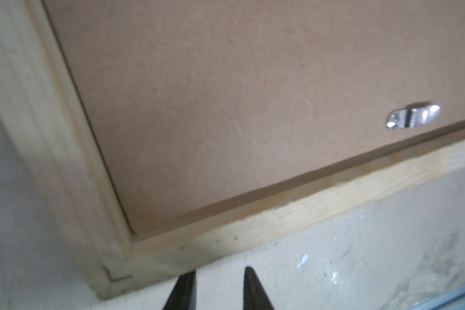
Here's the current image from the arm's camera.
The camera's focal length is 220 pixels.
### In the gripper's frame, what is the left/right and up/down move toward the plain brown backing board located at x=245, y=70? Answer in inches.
Right by 0.5 in / up by 3.0 in

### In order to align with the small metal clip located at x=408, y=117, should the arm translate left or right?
Right

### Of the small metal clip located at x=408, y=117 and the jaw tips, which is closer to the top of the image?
The small metal clip located at x=408, y=117

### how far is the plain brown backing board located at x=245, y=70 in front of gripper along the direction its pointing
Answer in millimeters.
Approx. 28 mm

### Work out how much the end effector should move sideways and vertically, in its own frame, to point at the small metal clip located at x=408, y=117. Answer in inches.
Right by 3.8 in / up by 2.1 in

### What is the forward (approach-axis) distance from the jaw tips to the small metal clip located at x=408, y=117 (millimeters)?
Approx. 44 mm

